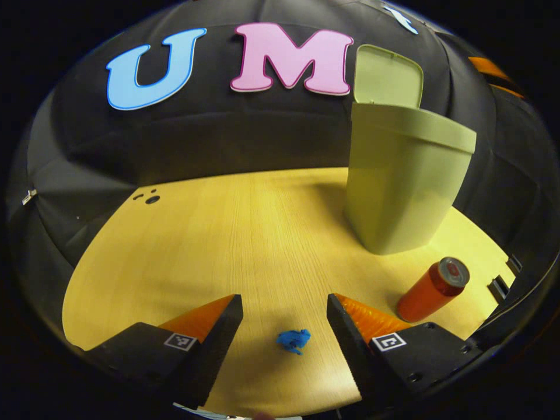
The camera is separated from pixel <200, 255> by 32.2 centimetres.
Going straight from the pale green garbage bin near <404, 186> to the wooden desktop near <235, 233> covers 32.4 centimetres.
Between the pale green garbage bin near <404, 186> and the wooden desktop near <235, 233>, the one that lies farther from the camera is the wooden desktop.
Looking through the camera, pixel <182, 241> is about 35.2 centimetres away.
